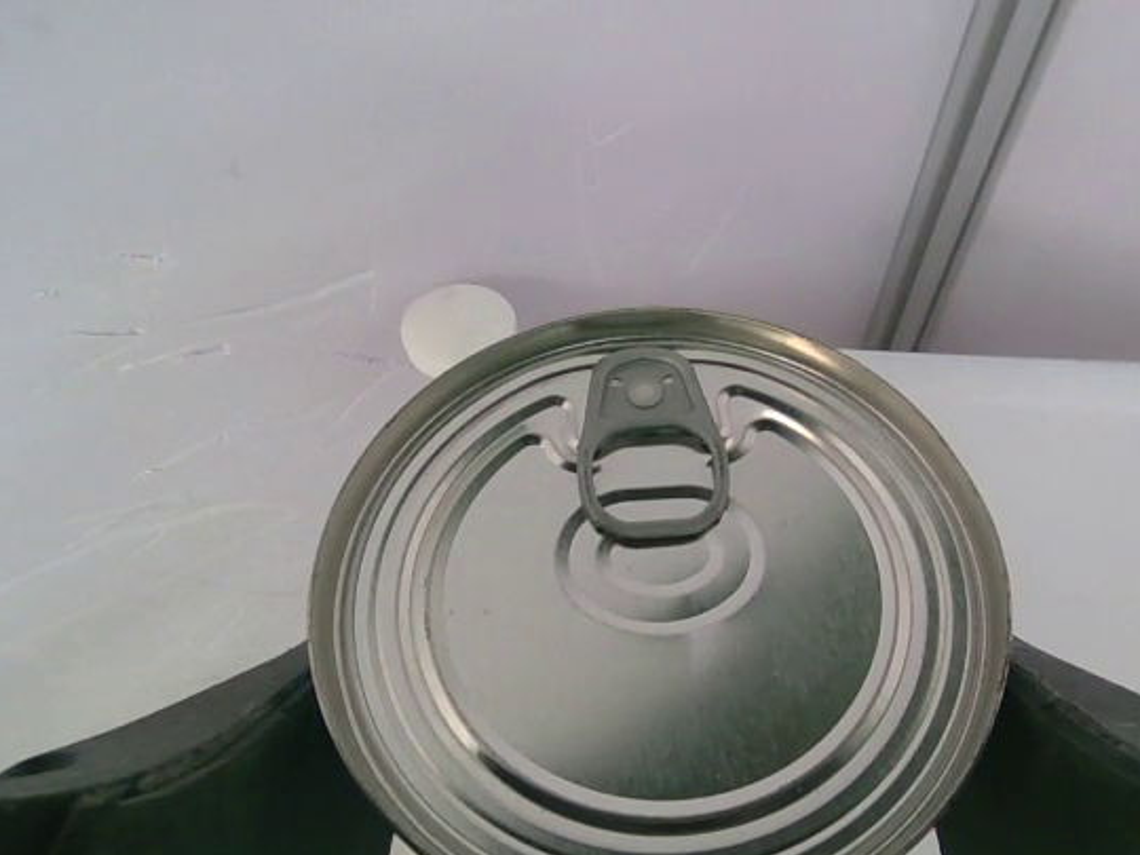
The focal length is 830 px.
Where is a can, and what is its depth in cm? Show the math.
Location: (657, 613)
Edge pixels: (382, 809), (941, 437)
Apparent size = √((941 − 382)² + (809 − 437)²) = 671 px
True size ≈ 7.8 cm
Distance from the camera = focal length × true size / apparent size = 830 × 7.8 / 671 = 9.6 cm
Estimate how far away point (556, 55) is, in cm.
23.7
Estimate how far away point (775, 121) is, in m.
0.324
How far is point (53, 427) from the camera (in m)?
0.213
